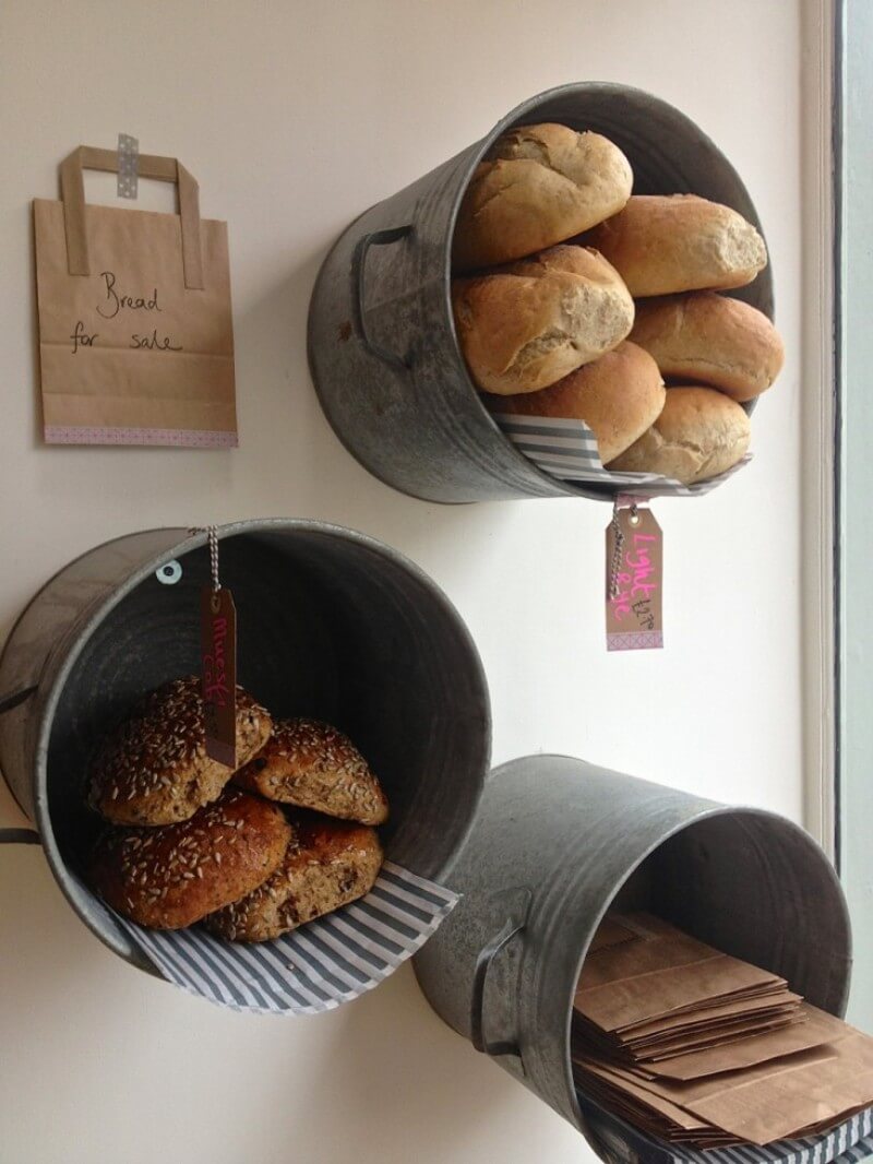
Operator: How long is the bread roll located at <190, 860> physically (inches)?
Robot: Approx. 5.9 in.
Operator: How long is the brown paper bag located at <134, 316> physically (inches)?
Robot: Approx. 9.6 in.
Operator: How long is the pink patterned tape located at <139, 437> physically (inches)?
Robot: Approx. 6.2 in.
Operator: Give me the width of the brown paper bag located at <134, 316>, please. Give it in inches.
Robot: Approx. 6.2 in.
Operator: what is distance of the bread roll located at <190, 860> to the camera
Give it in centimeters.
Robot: Approx. 113.6 cm.
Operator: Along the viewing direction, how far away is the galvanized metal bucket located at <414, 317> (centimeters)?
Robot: Approx. 117.4 cm.
